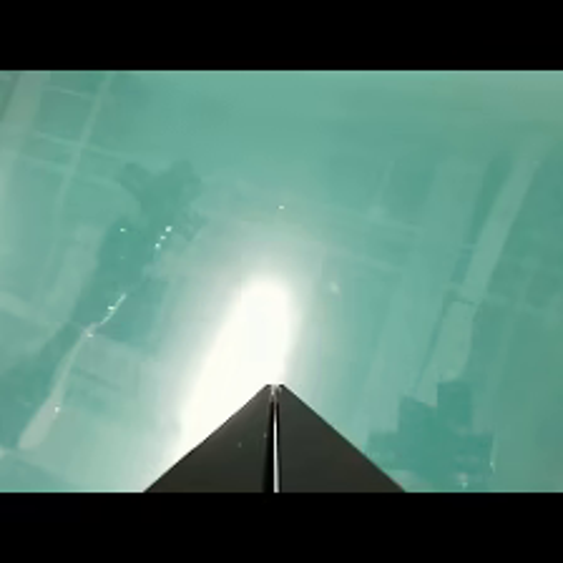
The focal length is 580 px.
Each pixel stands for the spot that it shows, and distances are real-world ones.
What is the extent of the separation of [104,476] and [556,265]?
0.313 metres

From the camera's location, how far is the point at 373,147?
38.0 centimetres

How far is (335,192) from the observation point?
1.258 feet

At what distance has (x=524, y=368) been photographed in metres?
0.333

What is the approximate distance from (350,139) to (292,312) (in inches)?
4.83

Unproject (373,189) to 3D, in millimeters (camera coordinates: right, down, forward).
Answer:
(84, -80, 376)

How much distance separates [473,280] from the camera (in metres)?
0.349

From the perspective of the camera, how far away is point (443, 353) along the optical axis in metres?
0.349

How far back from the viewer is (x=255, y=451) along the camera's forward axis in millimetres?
122

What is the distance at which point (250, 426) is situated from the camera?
0.136 m

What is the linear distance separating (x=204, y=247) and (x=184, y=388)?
0.098 m

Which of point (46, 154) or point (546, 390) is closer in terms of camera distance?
point (546, 390)

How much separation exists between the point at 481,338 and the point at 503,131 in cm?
12.8

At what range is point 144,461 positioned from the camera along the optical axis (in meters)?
0.385

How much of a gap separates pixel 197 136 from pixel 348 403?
0.217 m

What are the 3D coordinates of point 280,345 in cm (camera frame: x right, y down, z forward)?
(2.3, 2.1, 37.7)

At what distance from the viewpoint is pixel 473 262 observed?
0.351 m

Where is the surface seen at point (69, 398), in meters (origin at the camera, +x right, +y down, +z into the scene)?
(-0.123, 0.060, 0.404)

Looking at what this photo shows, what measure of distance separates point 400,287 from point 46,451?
10.42 inches
